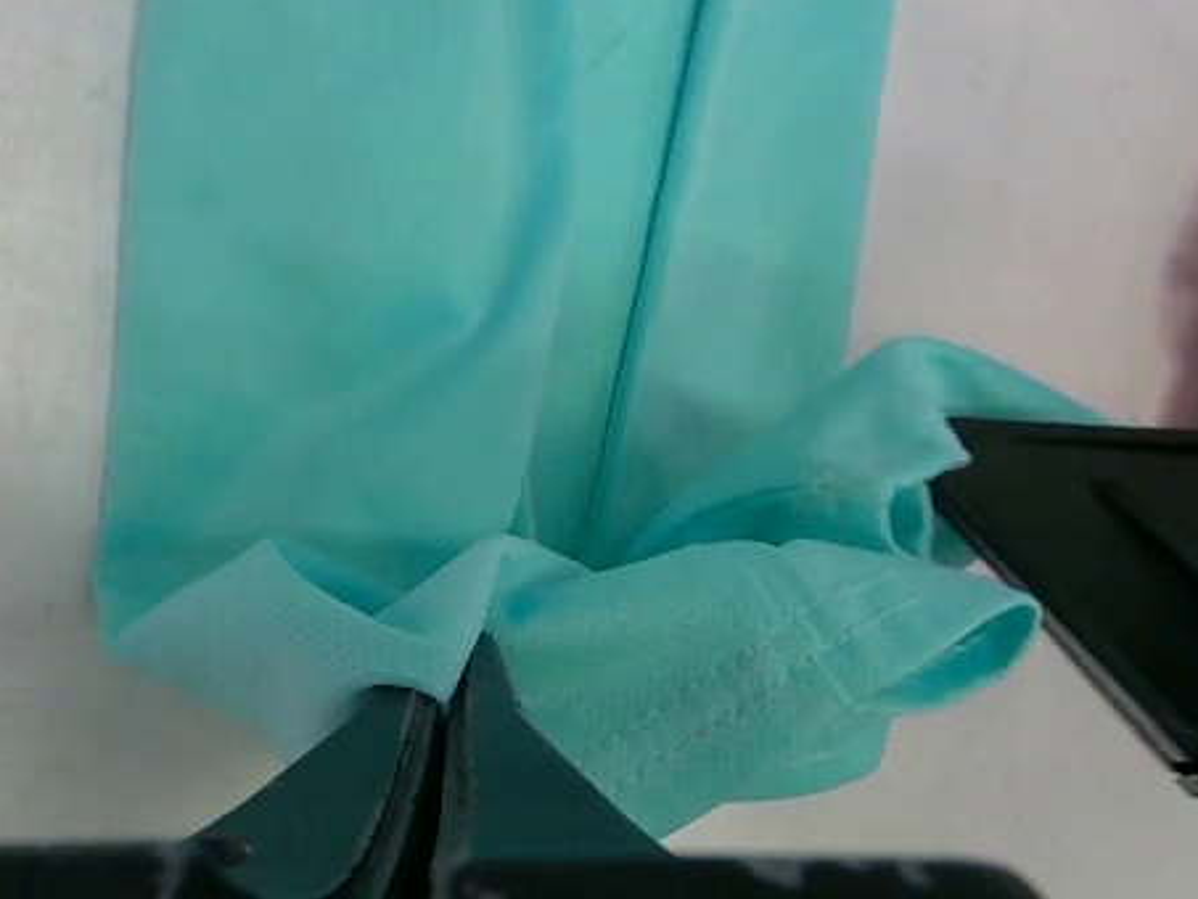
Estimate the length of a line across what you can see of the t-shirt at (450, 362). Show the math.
True size: about 18.6 cm
Endpoints: (117, 362), (995, 362)
Size in pixels = 995 - 117 = 878 px
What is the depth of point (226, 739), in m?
0.246
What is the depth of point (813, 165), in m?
0.328
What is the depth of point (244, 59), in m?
0.226
